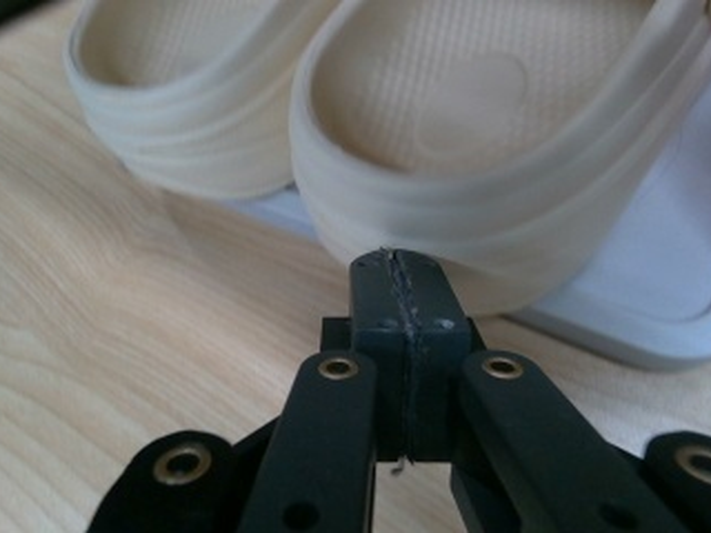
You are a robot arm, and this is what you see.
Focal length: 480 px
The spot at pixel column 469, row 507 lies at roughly 7 centimetres from the camera.
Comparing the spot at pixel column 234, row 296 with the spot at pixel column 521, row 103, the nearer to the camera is the spot at pixel column 521, row 103.
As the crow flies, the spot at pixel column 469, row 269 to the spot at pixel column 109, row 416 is 13 centimetres.
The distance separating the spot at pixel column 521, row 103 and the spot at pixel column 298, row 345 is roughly 10 centimetres.
